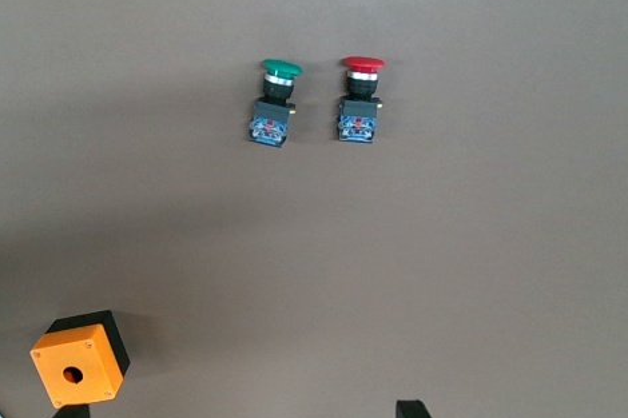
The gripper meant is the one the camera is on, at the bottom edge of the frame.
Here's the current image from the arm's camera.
<question>Quick sanity check: is the red cap closer than 20 centimetres to the end effector tips? Yes or no?</question>
<answer>No.</answer>
